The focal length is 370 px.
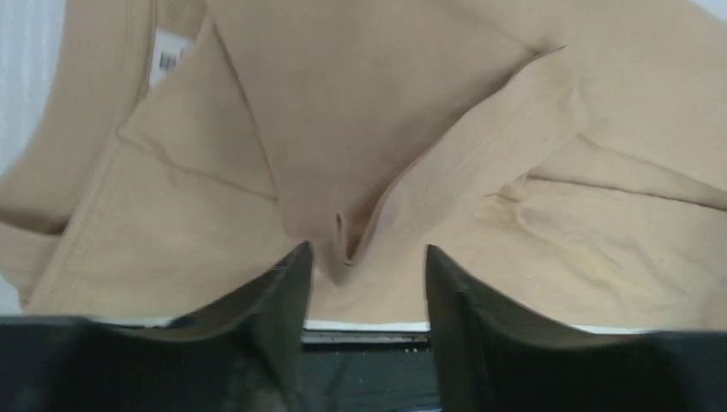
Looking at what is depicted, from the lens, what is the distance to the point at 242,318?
0.250 ft

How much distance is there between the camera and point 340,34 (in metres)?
0.18

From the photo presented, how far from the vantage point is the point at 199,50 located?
164mm

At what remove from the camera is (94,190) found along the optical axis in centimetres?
17.2

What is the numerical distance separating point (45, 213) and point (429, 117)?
0.646 ft

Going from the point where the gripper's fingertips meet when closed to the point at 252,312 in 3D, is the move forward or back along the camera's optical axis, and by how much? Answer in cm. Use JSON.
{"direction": "back", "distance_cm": 6.7}

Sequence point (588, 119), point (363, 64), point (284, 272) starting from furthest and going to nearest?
point (588, 119), point (363, 64), point (284, 272)

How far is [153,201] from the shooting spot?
0.599ft

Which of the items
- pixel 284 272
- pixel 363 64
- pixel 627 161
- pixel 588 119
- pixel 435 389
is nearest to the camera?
pixel 435 389

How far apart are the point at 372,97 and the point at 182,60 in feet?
0.30

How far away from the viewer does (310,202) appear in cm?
20.8

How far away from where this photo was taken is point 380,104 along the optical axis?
200 millimetres

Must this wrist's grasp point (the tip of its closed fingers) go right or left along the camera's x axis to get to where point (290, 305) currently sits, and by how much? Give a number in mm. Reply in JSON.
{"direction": "left", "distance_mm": 17}

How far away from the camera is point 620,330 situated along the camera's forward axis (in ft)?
1.22

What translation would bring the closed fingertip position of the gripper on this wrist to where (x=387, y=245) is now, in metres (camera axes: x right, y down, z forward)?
(0.012, 0.005, 0.083)

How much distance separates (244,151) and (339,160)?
0.05 m

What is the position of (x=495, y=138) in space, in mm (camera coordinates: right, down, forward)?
(78, -44, 229)

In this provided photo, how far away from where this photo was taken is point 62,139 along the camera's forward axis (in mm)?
161

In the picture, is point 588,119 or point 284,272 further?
point 588,119

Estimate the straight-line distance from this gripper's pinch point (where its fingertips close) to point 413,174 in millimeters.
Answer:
81

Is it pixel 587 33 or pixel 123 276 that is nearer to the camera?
pixel 123 276

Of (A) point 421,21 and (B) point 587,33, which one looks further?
(B) point 587,33

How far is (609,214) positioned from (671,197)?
0.07 metres

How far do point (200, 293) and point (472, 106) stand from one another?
0.19m

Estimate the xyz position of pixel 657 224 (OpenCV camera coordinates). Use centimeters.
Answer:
(25.4, 1.3, 32.4)

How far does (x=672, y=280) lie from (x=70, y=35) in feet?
1.64

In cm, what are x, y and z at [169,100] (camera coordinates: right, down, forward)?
(-9.2, -5.0, 16.8)
